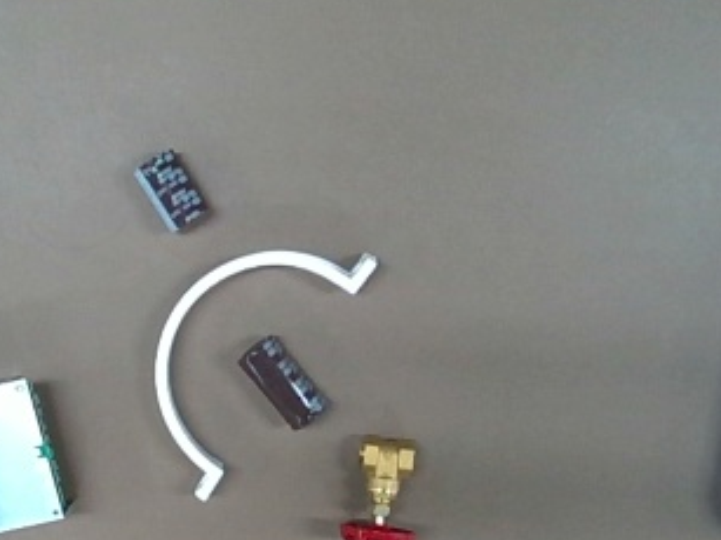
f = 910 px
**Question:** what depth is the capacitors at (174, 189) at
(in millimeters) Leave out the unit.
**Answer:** 587

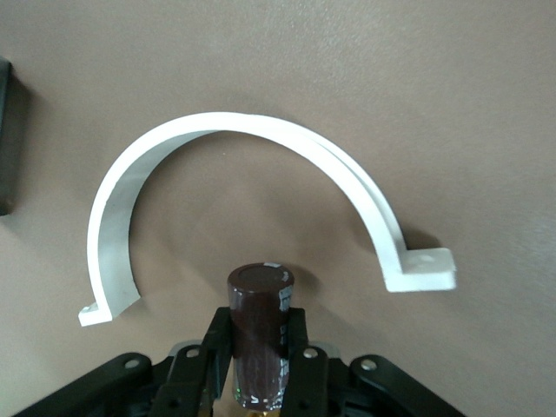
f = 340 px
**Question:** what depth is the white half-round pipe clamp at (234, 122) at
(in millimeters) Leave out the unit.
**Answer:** 139

